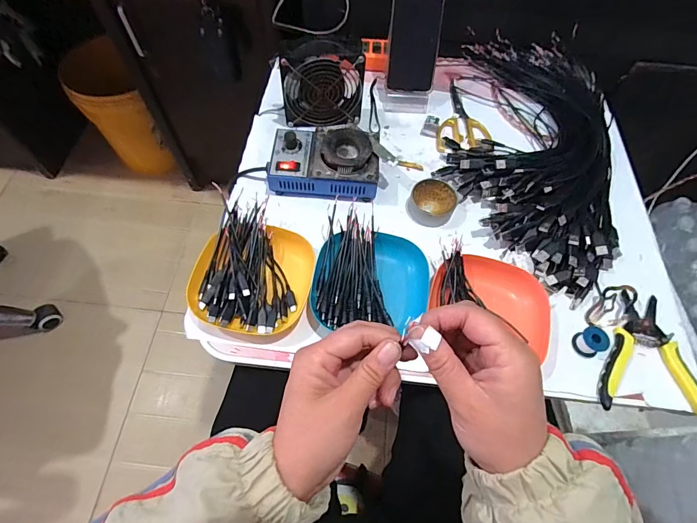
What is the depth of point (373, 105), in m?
0.641
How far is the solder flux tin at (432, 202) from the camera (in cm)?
54.3
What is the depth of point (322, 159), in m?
0.519
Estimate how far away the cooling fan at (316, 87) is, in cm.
57.7
